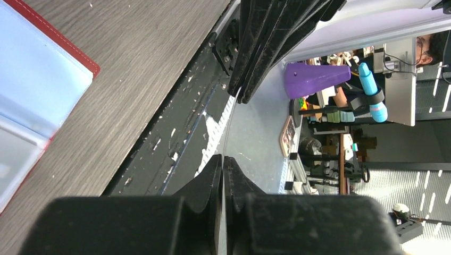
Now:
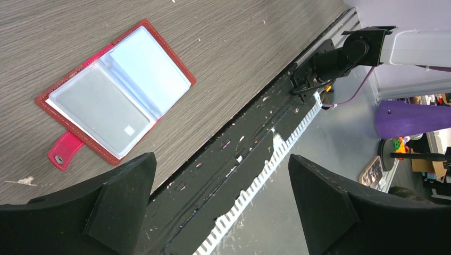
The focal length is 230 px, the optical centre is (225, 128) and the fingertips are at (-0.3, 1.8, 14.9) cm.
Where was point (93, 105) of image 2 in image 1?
out of view
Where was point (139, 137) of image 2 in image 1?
[21, 174]
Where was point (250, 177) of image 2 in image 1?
[190, 173]
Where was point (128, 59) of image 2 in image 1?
out of view
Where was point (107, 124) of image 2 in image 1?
out of view
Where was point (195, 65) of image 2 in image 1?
[94, 44]
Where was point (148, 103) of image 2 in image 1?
[25, 118]
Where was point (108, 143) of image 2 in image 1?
out of view
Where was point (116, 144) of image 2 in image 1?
out of view
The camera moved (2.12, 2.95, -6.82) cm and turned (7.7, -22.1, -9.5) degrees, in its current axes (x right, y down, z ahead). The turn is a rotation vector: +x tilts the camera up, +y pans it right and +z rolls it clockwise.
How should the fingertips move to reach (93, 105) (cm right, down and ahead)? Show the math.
Same point in image 1: out of view, so can't triangulate
Depth by eye ≈ 25.0 cm
Right of the camera ≈ -14.5 cm
Down from the camera ≈ -2.4 cm
From the fingertips = (right, down, depth) - fingertips = (-14.5, -2.4, 25.0) - (-0.3, 1.8, 14.9) = (-14.2, -4.2, 10.1) cm
Between the fingers? no
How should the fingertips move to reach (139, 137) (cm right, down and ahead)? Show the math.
Same point in image 1: (21, 174)
Lens distortion: small
With the camera's turn undone = (21, 174) rotated by (-7.7, 22.1, 9.5) degrees = (135, 172)
Shift in y = 172 - 137 = 35 px
Pixels from centre = 172 - 128 = 44 px
Depth = (focal length × move down - pixels from centre × move ahead) / shift = (230 × 2.95 - 44 × (-6.82)) / 35 = (678.5 - (-300.08)) / 35 = 978.58 / 35 = 28.0 cm
Right of the camera = (x - centre x) × depth / focal length = (139 - 225) × 28.0 / 230 = -10.5 cm
Down from the camera = (y - centre y) × depth / focal length = (137 - 128) × 28.0 / 230 = 1.1 cm
From the fingertips = (right, down, depth) - fingertips = (-10.5, 1.1, 28.0) - (-0.3, 1.8, 14.9) = (-10.2, -0.7, 13.1) cm
Between the fingers? no
